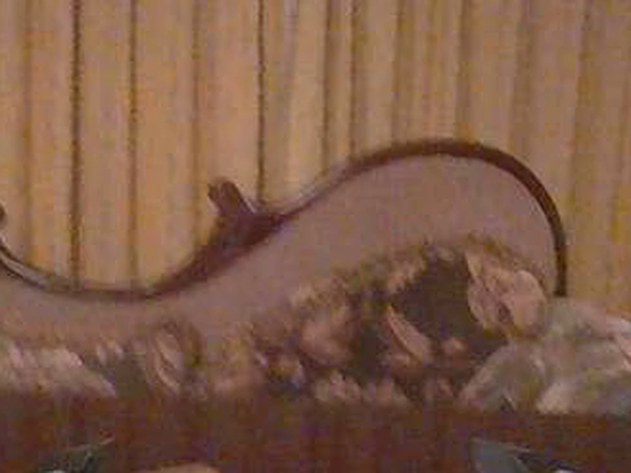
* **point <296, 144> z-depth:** 227.8 centimetres
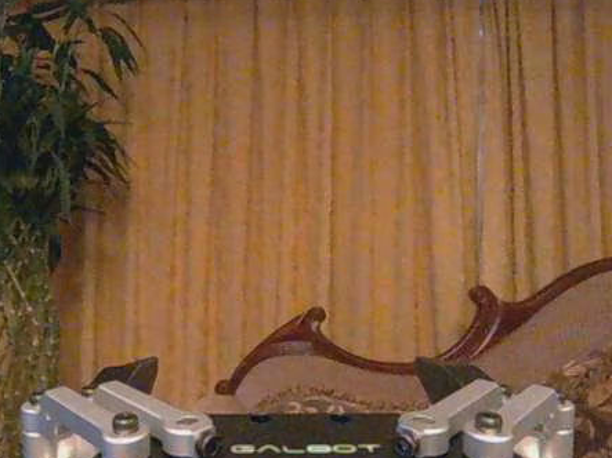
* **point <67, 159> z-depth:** 179.3 centimetres
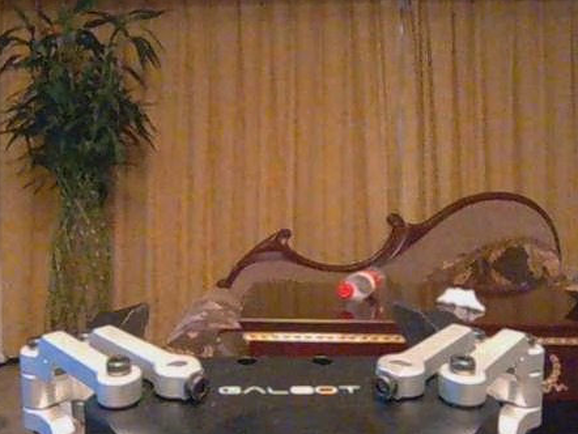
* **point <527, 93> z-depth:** 319.7 centimetres
